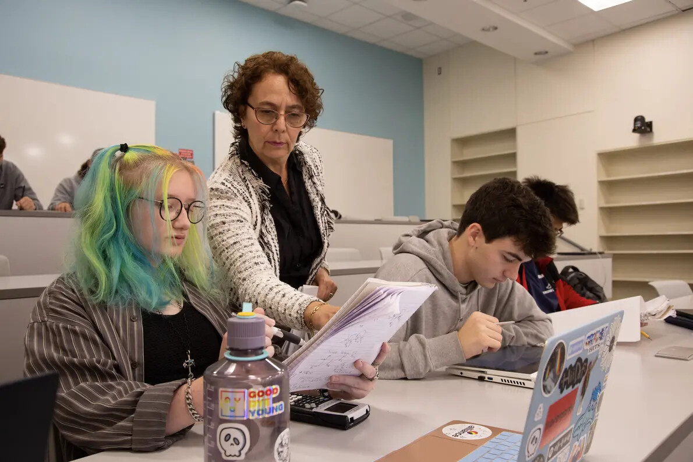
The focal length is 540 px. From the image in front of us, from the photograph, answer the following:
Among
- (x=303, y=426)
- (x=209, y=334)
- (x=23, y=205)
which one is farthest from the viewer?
(x=23, y=205)

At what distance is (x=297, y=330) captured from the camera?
128 cm

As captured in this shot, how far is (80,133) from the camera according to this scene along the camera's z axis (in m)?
4.55

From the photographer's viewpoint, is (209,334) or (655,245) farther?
(655,245)

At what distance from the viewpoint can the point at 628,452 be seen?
30.3 inches

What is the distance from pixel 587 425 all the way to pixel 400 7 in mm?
4909

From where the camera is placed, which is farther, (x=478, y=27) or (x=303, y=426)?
(x=478, y=27)

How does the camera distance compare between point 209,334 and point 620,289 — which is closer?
point 209,334

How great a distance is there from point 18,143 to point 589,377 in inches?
185

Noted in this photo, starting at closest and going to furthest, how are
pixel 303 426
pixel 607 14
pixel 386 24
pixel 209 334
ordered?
pixel 303 426
pixel 209 334
pixel 607 14
pixel 386 24

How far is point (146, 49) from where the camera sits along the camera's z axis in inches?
197

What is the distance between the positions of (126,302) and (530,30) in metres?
5.49

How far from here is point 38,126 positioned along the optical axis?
4.33 metres

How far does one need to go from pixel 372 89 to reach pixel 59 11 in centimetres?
376

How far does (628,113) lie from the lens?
5.64m

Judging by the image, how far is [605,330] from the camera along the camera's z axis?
0.61 m

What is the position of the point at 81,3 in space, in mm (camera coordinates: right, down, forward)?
(-2264, -1947, 4605)

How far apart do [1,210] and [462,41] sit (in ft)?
19.9

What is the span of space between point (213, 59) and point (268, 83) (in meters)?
4.57

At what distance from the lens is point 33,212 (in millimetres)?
2582

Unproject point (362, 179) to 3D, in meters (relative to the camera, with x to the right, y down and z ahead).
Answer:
(0.20, -0.66, 6.85)

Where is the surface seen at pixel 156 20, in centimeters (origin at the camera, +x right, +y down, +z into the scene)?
(-178, -198, 507)

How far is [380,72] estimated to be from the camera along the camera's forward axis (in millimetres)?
7172
